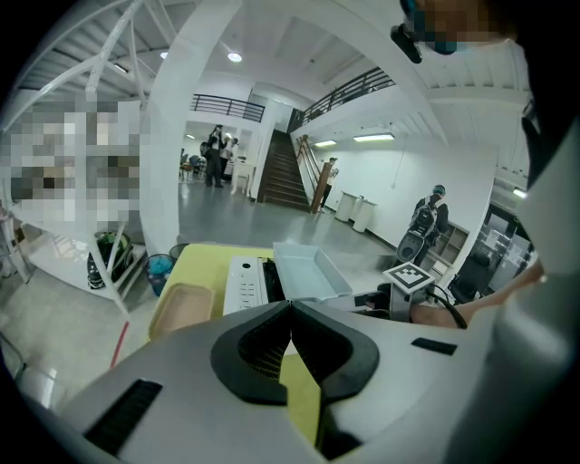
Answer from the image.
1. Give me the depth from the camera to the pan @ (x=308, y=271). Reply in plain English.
The pan @ (x=308, y=271) appears at a camera distance of 0.39 metres.
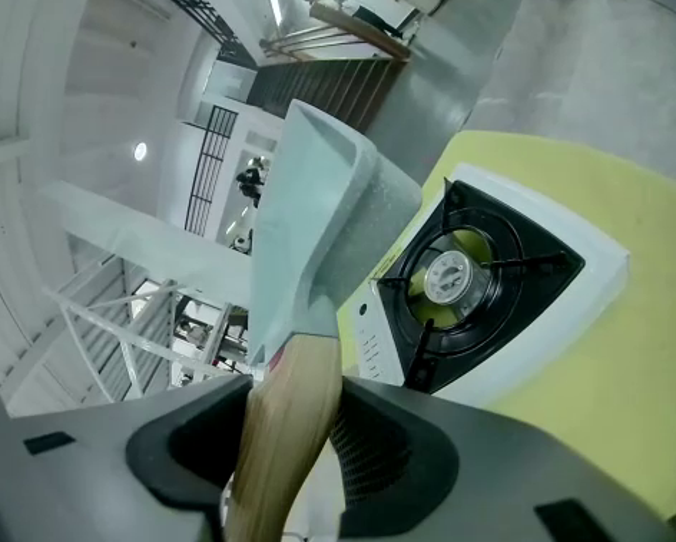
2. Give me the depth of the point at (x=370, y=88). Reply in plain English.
The point at (x=370, y=88) appears at a camera distance of 2.22 metres.
